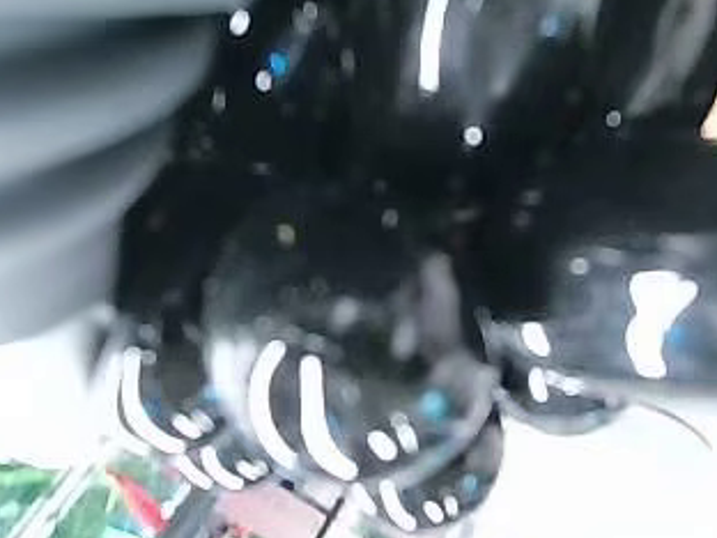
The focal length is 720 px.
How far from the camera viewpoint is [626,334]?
0.06 m

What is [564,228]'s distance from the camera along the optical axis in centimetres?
6.7

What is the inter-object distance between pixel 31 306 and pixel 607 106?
62 millimetres

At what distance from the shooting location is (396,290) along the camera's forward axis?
6.6 centimetres

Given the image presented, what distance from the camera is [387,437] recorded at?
2.61 inches

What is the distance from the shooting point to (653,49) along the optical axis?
0.08 metres

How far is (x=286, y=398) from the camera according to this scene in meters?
0.07

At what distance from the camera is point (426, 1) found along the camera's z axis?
0.07 m

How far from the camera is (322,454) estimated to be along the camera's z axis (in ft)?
0.23

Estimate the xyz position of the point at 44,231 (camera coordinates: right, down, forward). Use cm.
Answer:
(-2.7, -0.3, 6.4)

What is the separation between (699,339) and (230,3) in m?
0.05

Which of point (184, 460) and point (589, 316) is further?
point (184, 460)

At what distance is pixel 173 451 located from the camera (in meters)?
0.09

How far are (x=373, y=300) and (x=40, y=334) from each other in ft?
0.13

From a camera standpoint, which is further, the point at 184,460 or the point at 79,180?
the point at 184,460

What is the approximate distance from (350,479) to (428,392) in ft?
0.04

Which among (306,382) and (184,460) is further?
(184,460)

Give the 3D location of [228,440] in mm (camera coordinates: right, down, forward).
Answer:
(-16, 21, 87)

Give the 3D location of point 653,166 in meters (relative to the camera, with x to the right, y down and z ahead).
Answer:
(0.026, -0.009, 0.066)

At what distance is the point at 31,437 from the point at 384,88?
6.6 cm
